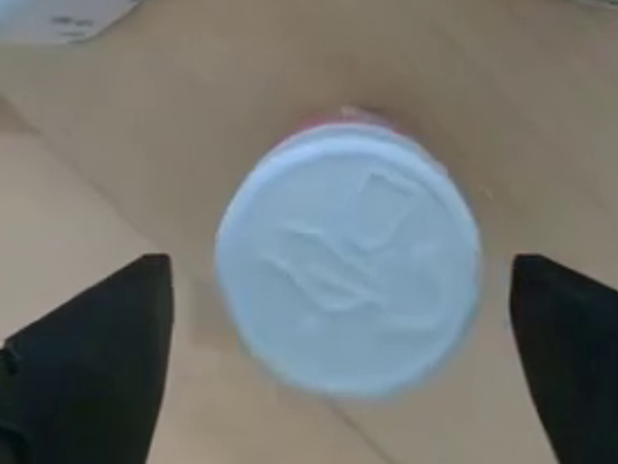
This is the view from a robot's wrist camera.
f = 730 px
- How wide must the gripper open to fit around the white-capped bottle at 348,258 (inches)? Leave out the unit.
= 1.5
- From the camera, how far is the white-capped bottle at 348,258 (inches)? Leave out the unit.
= 4.1
